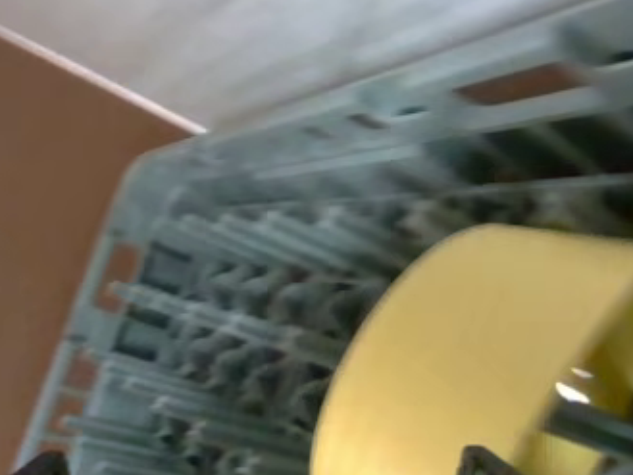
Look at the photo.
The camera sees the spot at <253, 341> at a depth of 388 millimetres.
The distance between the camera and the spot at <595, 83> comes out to 208 millimetres.
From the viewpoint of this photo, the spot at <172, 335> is 530 millimetres away.
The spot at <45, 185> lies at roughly 610 millimetres from the camera.
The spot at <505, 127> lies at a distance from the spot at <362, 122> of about 66 millimetres.
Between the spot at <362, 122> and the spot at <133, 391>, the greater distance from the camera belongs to the spot at <133, 391>.
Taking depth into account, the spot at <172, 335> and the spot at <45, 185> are 217 millimetres apart.
